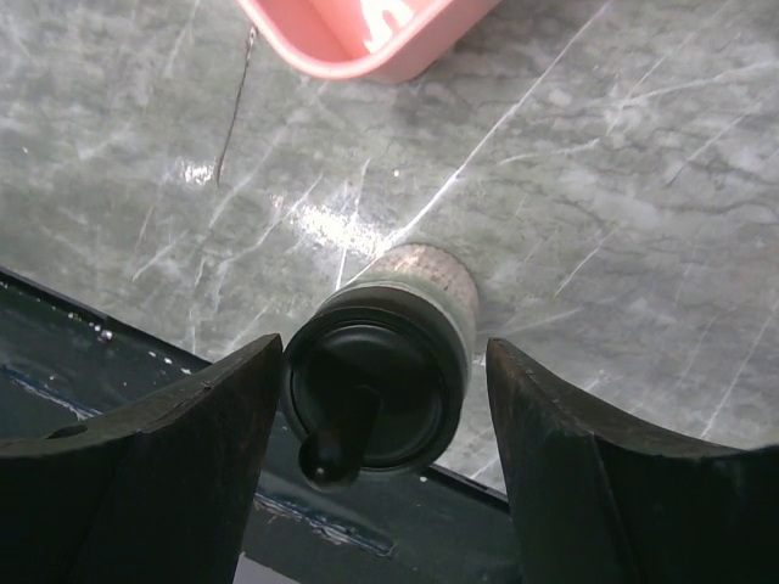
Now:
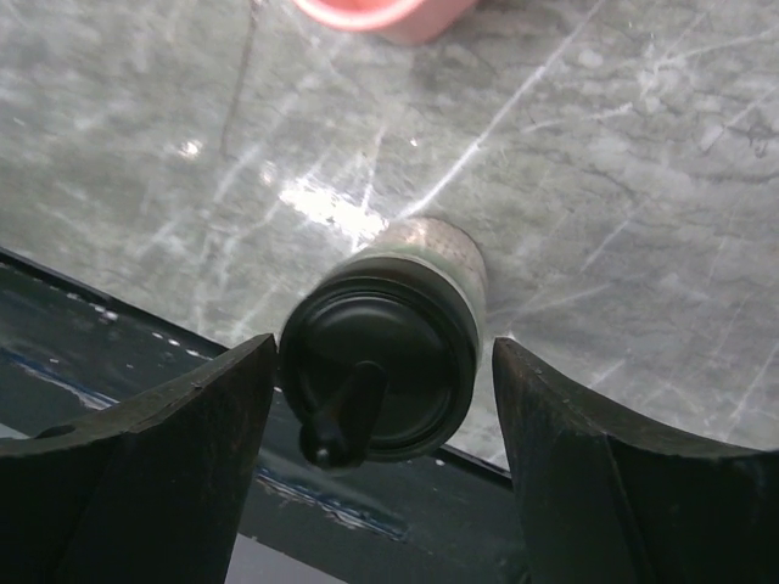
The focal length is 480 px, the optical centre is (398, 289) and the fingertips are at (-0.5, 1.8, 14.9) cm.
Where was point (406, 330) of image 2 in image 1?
[398, 356]
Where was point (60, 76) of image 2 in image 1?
[65, 108]
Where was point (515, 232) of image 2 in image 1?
[492, 258]
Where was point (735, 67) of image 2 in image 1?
[693, 107]
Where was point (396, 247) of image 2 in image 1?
[387, 276]
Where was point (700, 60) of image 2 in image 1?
[661, 100]
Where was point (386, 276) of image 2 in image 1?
[378, 306]
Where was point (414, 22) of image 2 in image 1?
[395, 66]
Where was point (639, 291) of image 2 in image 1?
[611, 314]
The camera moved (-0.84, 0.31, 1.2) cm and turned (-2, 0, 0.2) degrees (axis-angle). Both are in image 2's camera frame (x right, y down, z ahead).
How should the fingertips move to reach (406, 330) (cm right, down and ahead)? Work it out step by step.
In image 1: (398, 356)
Lens distortion: small
Without the rotation = (398, 356) rotated by (2, 0, -0.2) degrees = (398, 339)
Shift in y = 339 - 330 = 9 px, too small to triangulate
Depth by eye ~ 13.2 cm
Right of the camera = (x - centre x) * depth / focal length = (406 - 398) * 13.2 / 480 = 0.2 cm
Down from the camera = (y - centre y) * depth / focal length = (330 - 289) * 13.2 / 480 = 1.1 cm
Offset = (right, down, depth) - fingertips = (0.2, 1.1, 13.2) - (-0.5, 1.8, 14.9) = (0.7, -0.7, -1.7) cm
Between the fingers? maybe
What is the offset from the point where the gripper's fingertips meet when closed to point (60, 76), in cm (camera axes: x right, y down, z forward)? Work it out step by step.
In image 1: (65, 108)
Lens distortion: small, but the parallax is too slight for a reliable depth
Depth by eye ~ 25.4 cm
Right of the camera ~ -18.2 cm
Down from the camera ~ -11.5 cm
Offset = (right, down, depth) - fingertips = (-18.2, -11.5, 25.4) - (-0.5, 1.8, 14.9) = (-17.7, -13.3, 10.5) cm
Between the fingers? no
